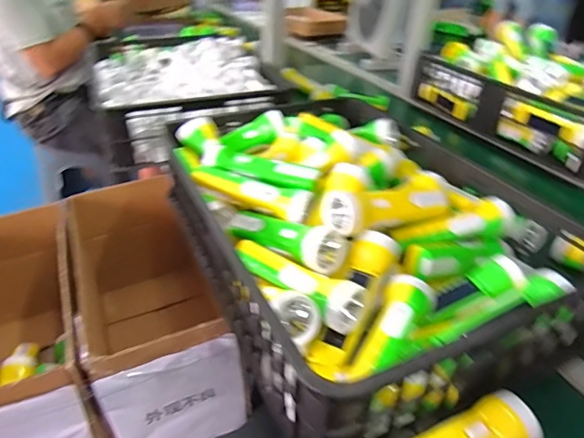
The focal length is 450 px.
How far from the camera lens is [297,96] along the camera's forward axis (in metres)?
0.94

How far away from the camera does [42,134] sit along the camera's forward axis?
1562mm

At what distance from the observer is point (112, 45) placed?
52.20 inches

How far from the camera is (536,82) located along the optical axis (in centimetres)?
103.3

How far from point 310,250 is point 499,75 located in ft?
2.98

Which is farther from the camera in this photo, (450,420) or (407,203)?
(407,203)

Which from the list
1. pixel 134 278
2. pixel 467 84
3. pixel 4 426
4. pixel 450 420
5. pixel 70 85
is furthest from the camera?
pixel 70 85

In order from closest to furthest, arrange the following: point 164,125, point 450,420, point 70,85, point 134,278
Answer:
1. point 450,420
2. point 164,125
3. point 134,278
4. point 70,85

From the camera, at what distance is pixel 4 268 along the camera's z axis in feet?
2.75

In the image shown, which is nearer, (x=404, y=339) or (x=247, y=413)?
(x=404, y=339)

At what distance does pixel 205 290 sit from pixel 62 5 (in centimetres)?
121.0

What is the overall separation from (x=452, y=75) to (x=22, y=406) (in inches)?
46.28

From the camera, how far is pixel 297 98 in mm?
938

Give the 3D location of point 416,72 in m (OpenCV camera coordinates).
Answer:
(0.370, -0.439, 1.346)

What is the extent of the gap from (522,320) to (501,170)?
2.618ft

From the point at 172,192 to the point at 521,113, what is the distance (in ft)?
2.59

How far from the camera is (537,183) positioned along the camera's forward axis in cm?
107.4

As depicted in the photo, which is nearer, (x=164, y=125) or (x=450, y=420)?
(x=450, y=420)

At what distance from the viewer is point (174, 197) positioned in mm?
807

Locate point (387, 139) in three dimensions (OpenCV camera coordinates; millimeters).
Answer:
(165, -138, 780)

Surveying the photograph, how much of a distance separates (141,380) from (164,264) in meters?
0.48

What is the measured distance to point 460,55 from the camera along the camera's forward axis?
1.21 m

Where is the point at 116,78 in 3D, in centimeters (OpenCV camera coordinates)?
(-48.3, -38.4, 121.5)
